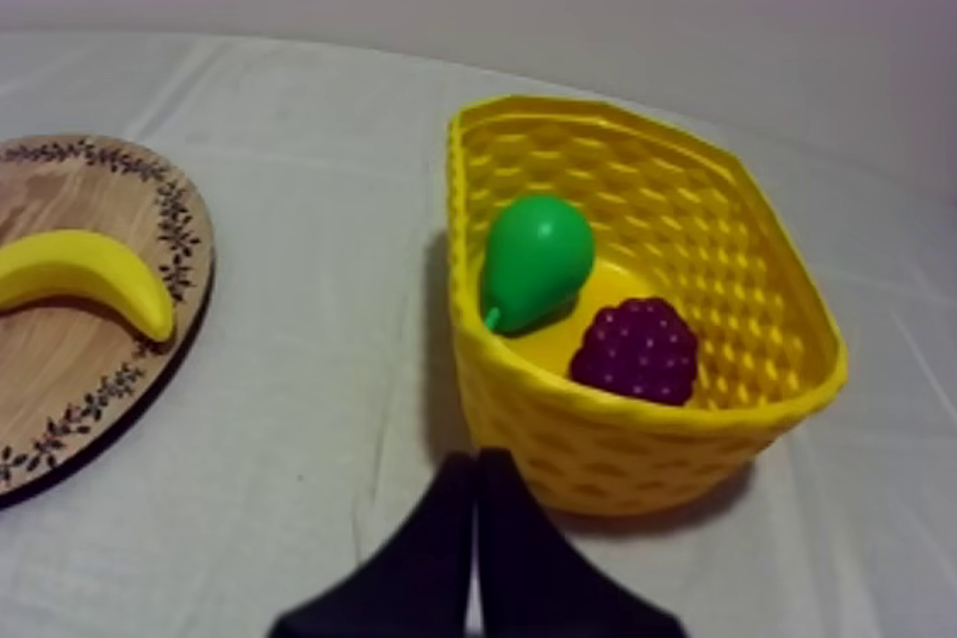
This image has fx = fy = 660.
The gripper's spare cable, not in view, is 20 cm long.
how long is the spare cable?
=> 20 cm
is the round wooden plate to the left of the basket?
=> Yes, the plate is left of the basket.
What's the actual width across the green pear seen at (533, 258)? Answer in inches.
=> 2.3 in.
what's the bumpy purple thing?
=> a toy berry
Based on this photo, what's the distance between the board seen at (16, 408) and the basket seen at (660, 458)? Answer in inches.
=> 11.6 in.
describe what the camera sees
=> A dark gripper is over a white-covered table with a yellow basket holding a toy green pear and purple berry, next to a wooden plate with a toy banana on it.
Find the distance between the banana seen at (67, 277) and the green pear seen at (533, 258). Answer in inches.
=> 9.9 in.
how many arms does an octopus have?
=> An octopus has eight arms.
